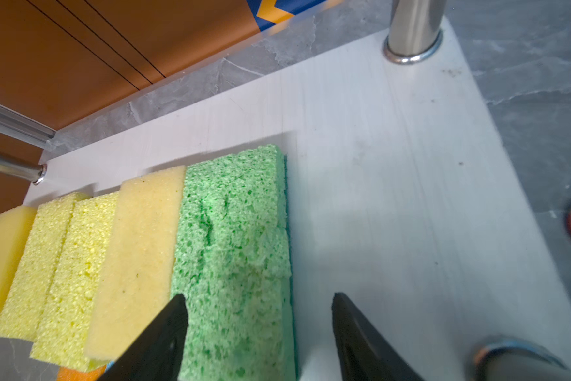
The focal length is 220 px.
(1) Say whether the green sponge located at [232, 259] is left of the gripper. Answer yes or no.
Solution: Yes.
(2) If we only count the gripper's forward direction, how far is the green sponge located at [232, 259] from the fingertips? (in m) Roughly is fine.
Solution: 0.03 metres.
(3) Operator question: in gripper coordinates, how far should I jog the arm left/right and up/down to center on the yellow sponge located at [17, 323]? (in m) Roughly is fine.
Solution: 0.22 metres to the left and 0.11 metres down.
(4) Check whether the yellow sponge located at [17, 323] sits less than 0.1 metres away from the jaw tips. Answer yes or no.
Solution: No.
